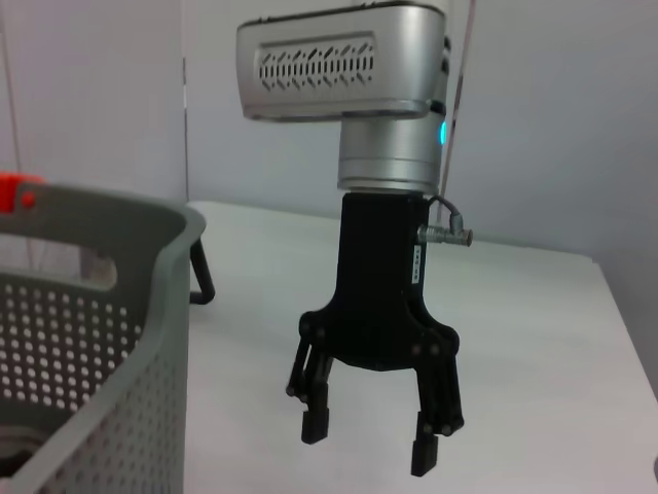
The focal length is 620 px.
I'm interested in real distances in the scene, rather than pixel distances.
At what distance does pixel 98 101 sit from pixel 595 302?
603 millimetres

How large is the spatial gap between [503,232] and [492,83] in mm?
204

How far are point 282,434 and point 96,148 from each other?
0.411 meters

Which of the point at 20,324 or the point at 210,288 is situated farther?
the point at 210,288

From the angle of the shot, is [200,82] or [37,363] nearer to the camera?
[37,363]

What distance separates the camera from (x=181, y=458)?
14.56 inches

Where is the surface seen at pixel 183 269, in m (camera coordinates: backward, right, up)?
(-0.313, -0.069, -0.009)

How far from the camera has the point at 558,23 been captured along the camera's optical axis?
2.542ft

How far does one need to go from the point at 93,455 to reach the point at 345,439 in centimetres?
24.9

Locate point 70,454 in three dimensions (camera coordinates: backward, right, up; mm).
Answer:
(-218, -87, -70)

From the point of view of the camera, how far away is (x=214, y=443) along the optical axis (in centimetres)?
45.3

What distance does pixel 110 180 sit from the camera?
74.6 cm

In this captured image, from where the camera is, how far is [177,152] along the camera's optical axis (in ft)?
3.063

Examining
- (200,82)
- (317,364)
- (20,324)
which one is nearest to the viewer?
(317,364)

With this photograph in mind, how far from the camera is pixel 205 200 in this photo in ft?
3.201

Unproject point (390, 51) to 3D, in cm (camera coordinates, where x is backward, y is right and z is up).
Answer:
(-28.1, 3.0, 8.9)

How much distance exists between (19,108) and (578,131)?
0.650 meters

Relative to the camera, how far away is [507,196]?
2.837 feet

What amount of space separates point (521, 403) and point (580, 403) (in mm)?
52

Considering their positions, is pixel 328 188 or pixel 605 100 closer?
pixel 605 100

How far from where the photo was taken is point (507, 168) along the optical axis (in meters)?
0.851

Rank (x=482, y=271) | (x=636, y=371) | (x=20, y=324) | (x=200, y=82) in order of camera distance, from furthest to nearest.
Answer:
(x=200, y=82) → (x=482, y=271) → (x=636, y=371) → (x=20, y=324)

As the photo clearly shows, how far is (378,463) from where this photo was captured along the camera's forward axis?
0.447m
